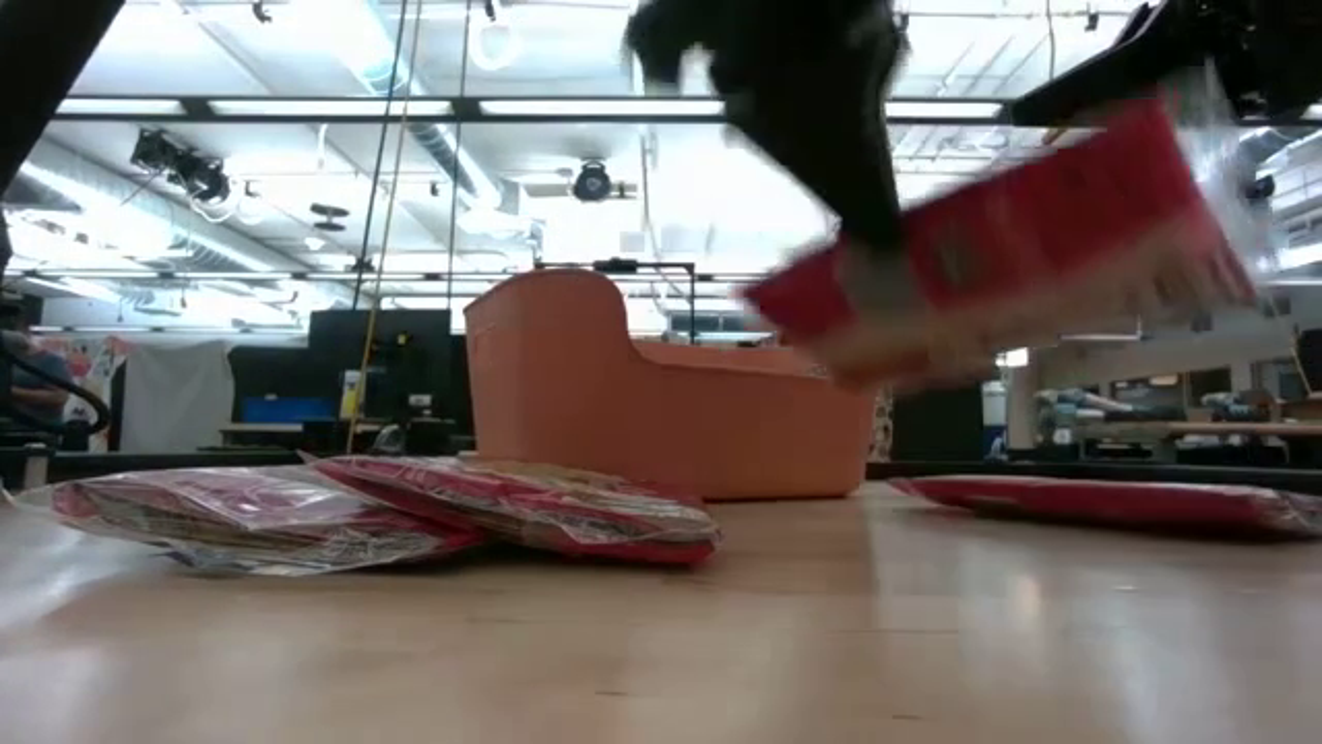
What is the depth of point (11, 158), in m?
0.37
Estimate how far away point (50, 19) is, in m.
0.34
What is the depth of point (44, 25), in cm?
34.0
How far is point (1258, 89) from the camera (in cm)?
24.2
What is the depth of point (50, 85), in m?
0.36
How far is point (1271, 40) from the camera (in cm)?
23.6
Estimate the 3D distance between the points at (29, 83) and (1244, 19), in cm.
54.7
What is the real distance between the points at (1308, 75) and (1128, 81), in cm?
7.5
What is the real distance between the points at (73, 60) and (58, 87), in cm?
1.7
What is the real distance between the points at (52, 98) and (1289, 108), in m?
0.57
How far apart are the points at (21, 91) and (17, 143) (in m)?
0.03
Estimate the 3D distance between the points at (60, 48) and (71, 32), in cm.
1.0
